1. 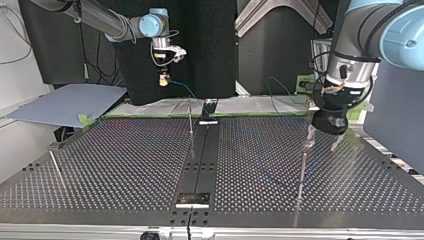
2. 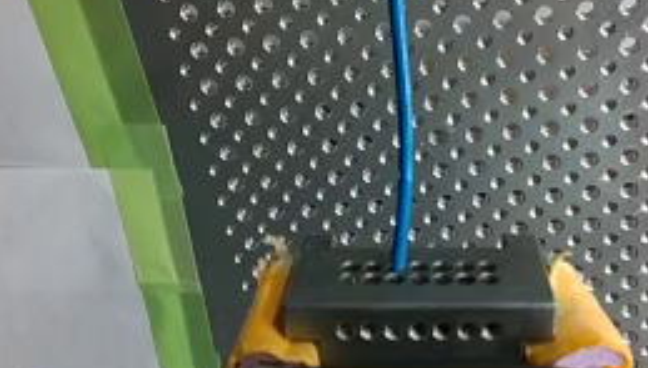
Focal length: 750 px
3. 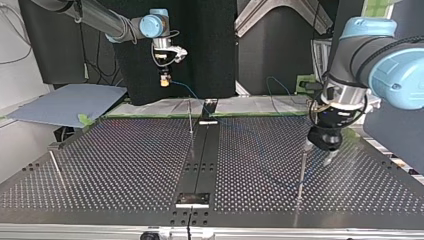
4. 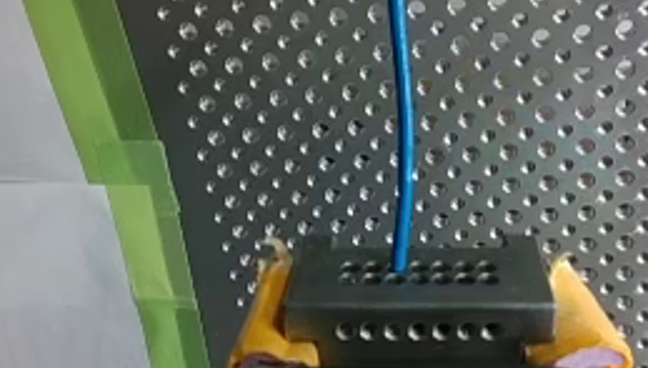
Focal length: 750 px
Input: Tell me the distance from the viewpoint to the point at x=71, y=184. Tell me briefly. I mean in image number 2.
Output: Looks like 467 mm.
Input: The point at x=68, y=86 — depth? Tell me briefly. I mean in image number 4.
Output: Its depth is about 430 mm.
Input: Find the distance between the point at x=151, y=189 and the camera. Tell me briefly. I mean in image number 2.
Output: It's roughly 456 mm from the lens.
